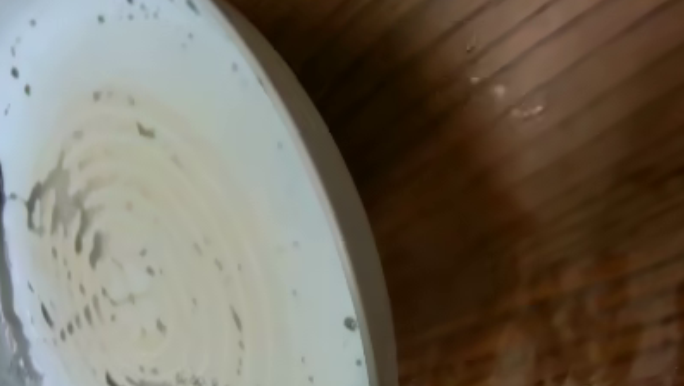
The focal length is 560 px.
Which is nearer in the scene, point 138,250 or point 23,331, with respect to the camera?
point 138,250

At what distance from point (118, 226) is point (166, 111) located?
4.2 centimetres

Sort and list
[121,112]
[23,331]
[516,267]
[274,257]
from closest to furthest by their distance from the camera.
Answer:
1. [274,257]
2. [121,112]
3. [516,267]
4. [23,331]

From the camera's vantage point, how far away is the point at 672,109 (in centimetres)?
14.9

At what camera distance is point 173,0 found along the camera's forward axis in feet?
0.449

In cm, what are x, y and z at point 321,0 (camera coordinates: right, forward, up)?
(-0.6, 18.2, 6.1)

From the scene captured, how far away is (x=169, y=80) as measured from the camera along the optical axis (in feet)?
0.476

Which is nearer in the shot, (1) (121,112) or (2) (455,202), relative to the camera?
(1) (121,112)

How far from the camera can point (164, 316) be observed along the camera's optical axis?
0.167 m

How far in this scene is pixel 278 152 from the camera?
0.422ft

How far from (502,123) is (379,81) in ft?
0.135

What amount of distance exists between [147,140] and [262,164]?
0.134 ft

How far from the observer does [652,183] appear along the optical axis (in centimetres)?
15.5

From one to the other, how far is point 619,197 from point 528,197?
0.026 m

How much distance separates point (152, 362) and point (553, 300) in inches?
5.02

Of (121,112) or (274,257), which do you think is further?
(121,112)

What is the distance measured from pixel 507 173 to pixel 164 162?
0.100m

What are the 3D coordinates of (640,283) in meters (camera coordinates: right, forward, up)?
(0.091, 0.162, -0.027)

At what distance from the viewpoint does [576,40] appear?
0.155 m

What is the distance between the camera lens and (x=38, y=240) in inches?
7.29

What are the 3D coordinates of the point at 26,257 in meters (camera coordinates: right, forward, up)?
(-0.104, 0.190, -0.022)

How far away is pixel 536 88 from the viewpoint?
0.532 feet

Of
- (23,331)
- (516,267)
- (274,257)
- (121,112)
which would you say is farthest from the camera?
(23,331)
